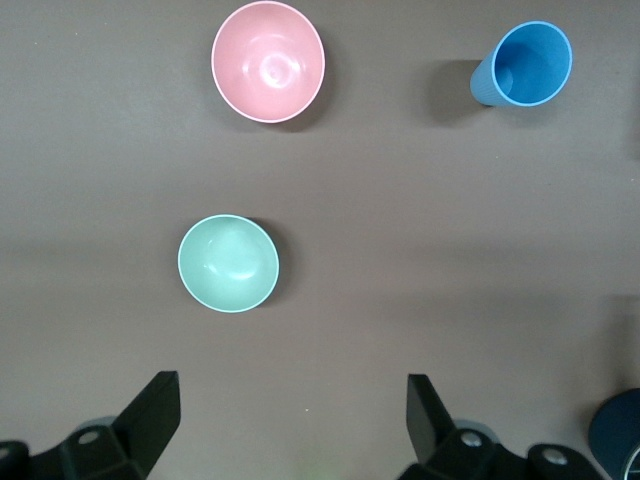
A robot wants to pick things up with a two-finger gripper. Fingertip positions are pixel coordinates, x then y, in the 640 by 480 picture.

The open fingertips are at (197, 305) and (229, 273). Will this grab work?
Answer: Yes

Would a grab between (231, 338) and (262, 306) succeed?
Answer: No

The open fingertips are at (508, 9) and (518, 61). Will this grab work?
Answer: Yes

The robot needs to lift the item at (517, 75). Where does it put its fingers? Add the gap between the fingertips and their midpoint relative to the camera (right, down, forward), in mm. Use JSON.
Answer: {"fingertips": [[498, 31], [508, 114]], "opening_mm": 90, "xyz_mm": [204, -189, 432]}

